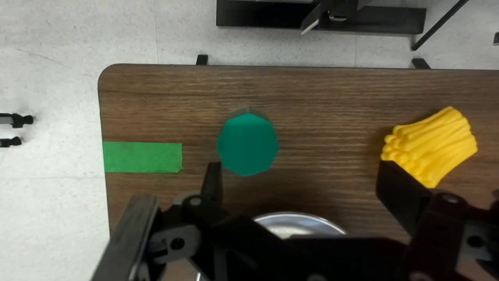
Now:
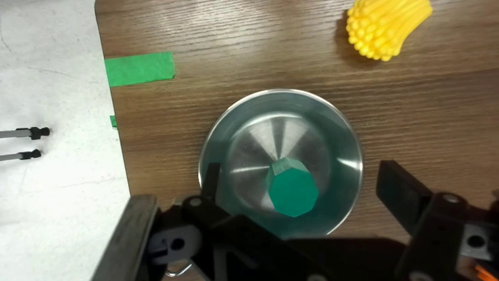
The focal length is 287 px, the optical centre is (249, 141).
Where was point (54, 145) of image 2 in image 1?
[37, 135]
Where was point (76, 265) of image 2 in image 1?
[46, 258]
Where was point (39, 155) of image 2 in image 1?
[19, 143]
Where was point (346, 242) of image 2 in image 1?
on the gripper
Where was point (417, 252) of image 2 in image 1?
on the gripper
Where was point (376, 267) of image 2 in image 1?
on the gripper
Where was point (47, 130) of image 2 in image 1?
[31, 118]
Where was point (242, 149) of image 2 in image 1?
hidden
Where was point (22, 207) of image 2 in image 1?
out of view
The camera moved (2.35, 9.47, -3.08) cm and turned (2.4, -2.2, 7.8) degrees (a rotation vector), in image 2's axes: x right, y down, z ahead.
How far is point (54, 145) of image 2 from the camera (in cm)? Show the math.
In image 1: (37, 135)
Lens distortion: small
Without the rotation = (37, 135) rotated by (-2.4, 2.2, -7.8) degrees = (55, 174)
Shift in y = 174 - 145 = 29 px
Pixels from centre = 174 - 141 = 33 px
Depth = (focal length × move down - pixels from centre × move ahead) / shift = (287 × 9.47 - 33 × (-3.08)) / 29 = (2717.89 - (-101.64)) / 29 = 2819.53 / 29 = 97.2 cm
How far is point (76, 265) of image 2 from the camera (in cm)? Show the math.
In image 1: (46, 258)
Lens distortion: small
Without the rotation = (46, 258) rotated by (-2.4, 2.2, -7.8) degrees = (77, 295)
Shift in y = 295 - 265 = 30 px
Pixels from centre = 295 - 141 = 154 px
Depth = (focal length × move down - pixels from centre × move ahead) / shift = (287 × 9.47 - 154 × (-3.08)) / 30 = (2717.89 - (-474.32)) / 30 = 3192.21 / 30 = 106.4 cm
